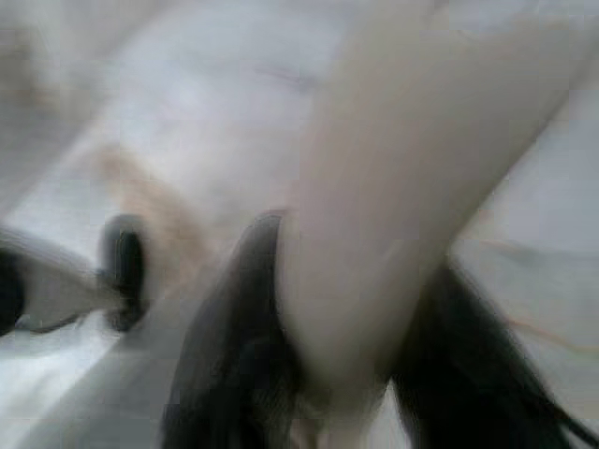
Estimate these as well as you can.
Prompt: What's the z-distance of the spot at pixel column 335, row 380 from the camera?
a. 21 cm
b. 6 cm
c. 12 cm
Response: b

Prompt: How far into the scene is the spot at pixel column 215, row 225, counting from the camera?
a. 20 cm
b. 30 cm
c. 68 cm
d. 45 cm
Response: c

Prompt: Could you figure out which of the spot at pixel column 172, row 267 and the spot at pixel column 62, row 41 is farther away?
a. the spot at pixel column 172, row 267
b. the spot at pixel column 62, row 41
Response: b

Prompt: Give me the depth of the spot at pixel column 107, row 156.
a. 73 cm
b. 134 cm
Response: a

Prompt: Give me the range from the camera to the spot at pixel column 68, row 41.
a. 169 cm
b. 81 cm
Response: b

